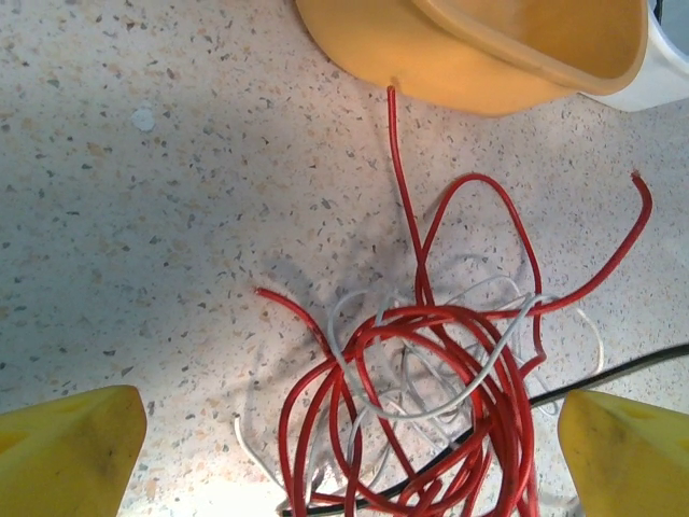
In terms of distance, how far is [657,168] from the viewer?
0.340m

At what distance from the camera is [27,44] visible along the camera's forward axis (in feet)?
0.406

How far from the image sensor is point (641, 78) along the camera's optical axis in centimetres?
24.4

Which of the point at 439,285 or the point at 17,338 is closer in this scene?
the point at 17,338

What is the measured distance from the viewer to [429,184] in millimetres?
205

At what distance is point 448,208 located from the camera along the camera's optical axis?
210mm

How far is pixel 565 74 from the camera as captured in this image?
15.2 cm

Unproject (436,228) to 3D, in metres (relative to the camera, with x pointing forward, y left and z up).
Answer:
(0.200, -0.044, 0.014)

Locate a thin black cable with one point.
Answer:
(614, 372)

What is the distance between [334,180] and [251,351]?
0.251 ft

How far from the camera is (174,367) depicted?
0.137m

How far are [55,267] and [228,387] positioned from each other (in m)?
0.066

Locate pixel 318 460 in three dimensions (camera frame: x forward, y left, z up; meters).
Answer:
(0.161, 0.010, -0.078)

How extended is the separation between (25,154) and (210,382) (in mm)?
90

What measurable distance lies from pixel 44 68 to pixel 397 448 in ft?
0.595

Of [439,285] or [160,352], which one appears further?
[439,285]

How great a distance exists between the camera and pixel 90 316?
0.414 ft
